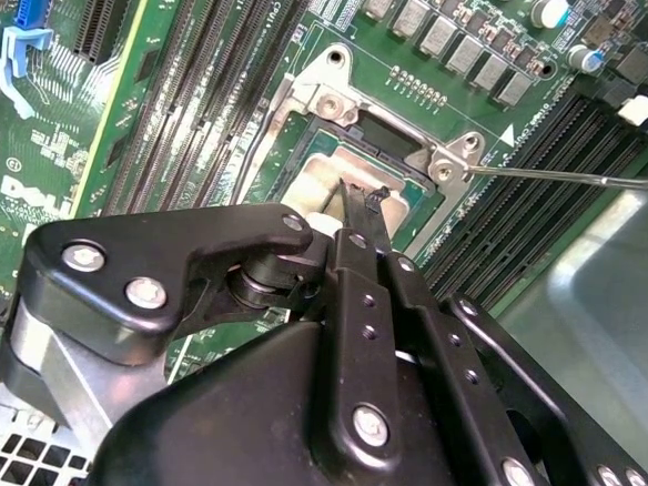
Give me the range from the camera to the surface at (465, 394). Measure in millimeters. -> 78 millimeters.
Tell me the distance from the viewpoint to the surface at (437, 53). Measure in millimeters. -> That's 134 millimeters.
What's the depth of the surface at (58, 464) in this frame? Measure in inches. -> Somewhere near 9.0 inches.
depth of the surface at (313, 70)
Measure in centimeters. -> It's roughly 14.0 centimeters from the lens.
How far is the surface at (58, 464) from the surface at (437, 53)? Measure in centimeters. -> The distance is about 26.4 centimeters.
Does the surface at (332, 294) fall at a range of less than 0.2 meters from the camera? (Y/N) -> Y
